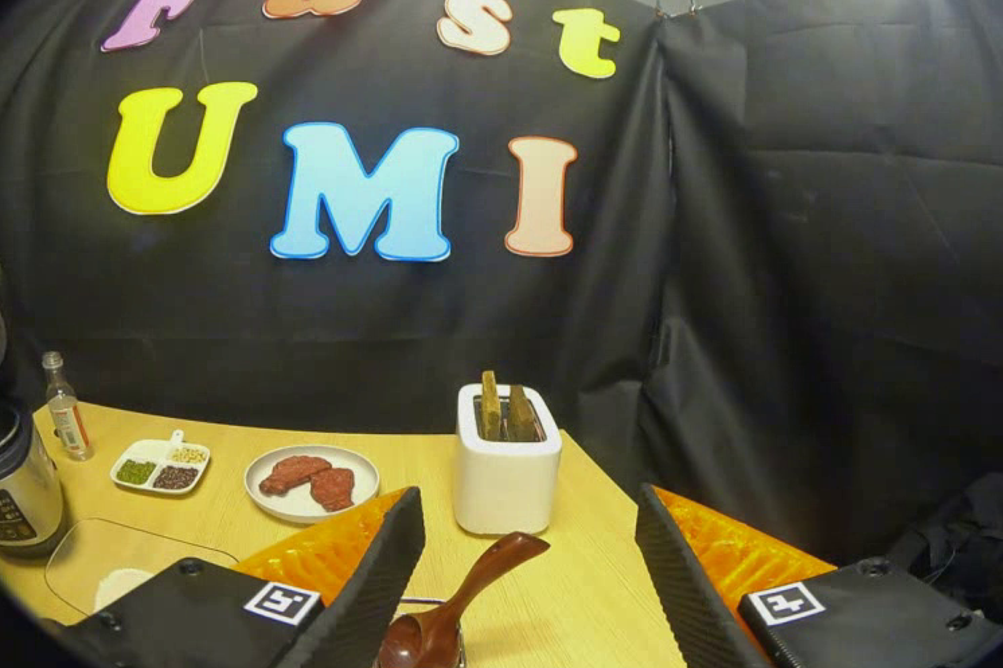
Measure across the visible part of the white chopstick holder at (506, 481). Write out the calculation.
Actual size ≈ 11.9 cm
Opposite edges: (457, 453), (560, 457)
Apparent size = √((560 − 457)² + (457 − 453)²) = 103 px
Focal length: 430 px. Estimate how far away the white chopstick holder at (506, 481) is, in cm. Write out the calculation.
Depth = focal length × actual size / apparent size = 430 × 11.9 / 103 = 49.7 cm
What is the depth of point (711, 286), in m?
0.942
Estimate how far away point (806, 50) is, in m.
0.705
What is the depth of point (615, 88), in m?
1.053
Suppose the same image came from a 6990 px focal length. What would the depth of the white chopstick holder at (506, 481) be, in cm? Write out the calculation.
Depth = focal length × actual size / apparent size = 6990 × 11.9 / 103 = 807.6 cm
